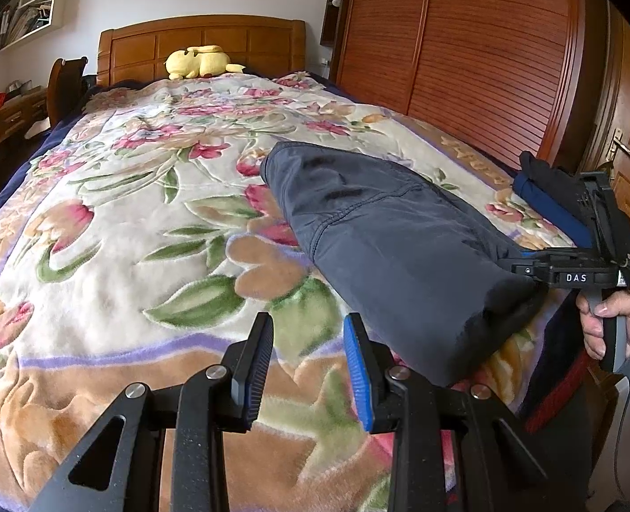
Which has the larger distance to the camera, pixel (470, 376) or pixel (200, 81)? pixel (200, 81)
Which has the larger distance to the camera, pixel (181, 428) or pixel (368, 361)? pixel (368, 361)
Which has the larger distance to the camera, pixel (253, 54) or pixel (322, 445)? pixel (253, 54)
